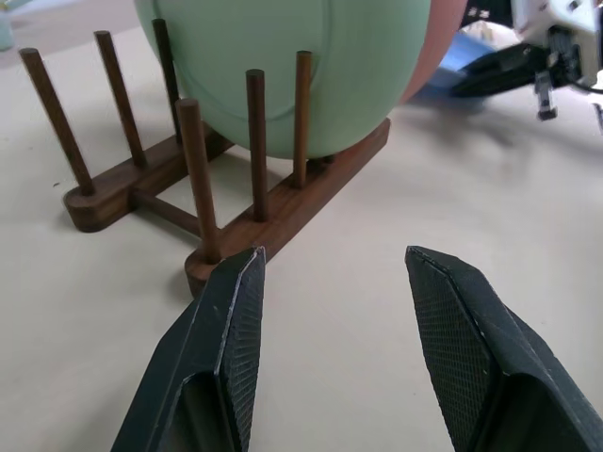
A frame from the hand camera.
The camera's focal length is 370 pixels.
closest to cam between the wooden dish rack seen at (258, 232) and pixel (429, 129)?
The wooden dish rack seen at (258, 232)
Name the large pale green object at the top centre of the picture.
a plate
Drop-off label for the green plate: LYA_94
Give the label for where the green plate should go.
LYA_94
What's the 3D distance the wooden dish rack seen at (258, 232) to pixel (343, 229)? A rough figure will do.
Approx. 54mm
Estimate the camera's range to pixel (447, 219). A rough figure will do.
Approx. 231mm
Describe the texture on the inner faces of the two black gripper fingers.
fine ridged or grid texture
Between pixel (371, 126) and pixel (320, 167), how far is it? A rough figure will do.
Approx. 45mm
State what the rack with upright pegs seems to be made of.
dark brown wood
